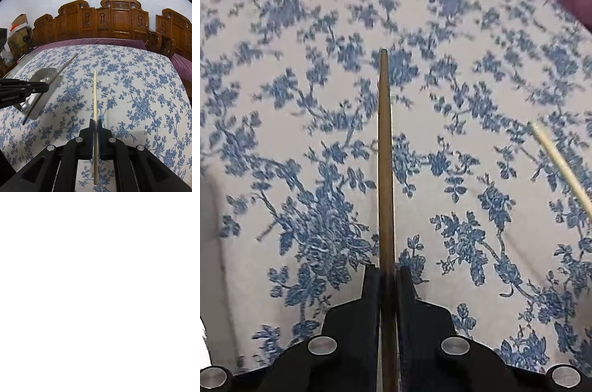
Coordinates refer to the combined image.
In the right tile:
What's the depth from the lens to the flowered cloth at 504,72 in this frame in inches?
around 14.7 inches
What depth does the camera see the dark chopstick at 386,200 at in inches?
around 5.7 inches
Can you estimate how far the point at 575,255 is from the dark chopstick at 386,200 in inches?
around 7.8 inches
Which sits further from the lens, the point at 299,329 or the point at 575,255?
the point at 575,255
